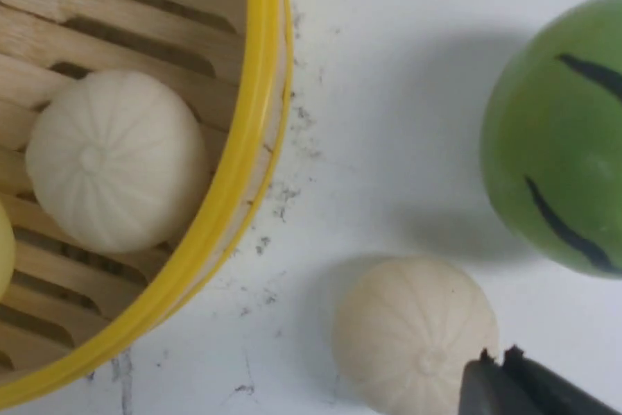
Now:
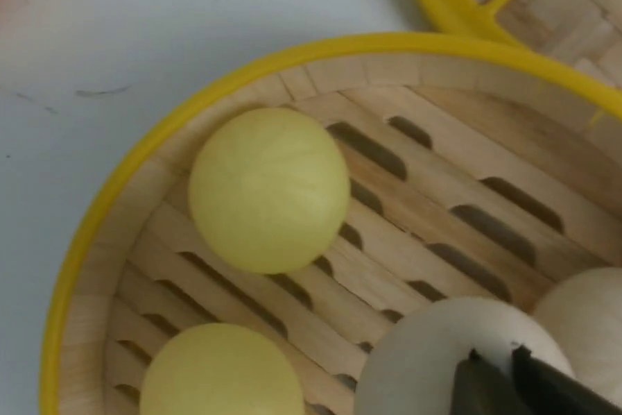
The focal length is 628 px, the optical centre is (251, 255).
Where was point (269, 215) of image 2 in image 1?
out of view
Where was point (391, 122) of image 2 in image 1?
out of view
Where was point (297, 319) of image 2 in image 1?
out of view
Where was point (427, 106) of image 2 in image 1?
out of view
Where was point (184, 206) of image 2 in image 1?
out of view
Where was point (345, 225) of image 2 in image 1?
out of view
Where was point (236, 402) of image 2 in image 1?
out of view
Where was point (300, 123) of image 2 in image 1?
out of view
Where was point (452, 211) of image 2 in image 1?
out of view
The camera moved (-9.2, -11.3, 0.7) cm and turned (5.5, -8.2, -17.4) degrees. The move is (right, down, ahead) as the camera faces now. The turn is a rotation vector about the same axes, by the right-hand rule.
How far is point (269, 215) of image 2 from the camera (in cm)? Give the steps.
In image 1: out of view, so can't triangulate
Estimated depth ≈ 20.2 cm
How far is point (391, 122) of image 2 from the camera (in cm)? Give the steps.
In image 1: out of view, so can't triangulate
Estimated depth ≈ 22.6 cm
